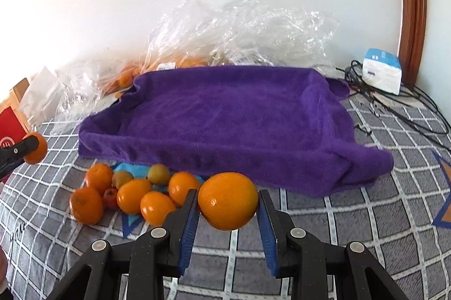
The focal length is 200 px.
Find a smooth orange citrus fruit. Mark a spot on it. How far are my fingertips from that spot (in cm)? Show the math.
Where the fingertips would meet: pixel (229, 199), depth ~ 12.9 cm
Smooth orange citrus fruit: pixel (226, 199), depth ~ 9.7 cm
Ahead = object depth - fingertip depth = 9.7 - 12.9 = -3.2 cm
Right of the fingertips ~ -0.2 cm
Down from the fingertips ~ -0.9 cm
Straight-line distance = sqrt(ahead**2 + right**2 + down**2) = sqrt((-3.2)**2 + (-0.2)**2 + (-0.9)**2) = 3.3 cm
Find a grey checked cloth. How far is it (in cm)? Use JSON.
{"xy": [226, 298], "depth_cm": 11.4}
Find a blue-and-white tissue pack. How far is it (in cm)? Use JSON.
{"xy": [382, 67], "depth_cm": 28.2}
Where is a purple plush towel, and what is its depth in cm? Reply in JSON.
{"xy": [277, 126], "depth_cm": 24.7}
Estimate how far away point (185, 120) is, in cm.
28.0
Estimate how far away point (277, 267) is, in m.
0.06
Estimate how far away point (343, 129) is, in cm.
20.1
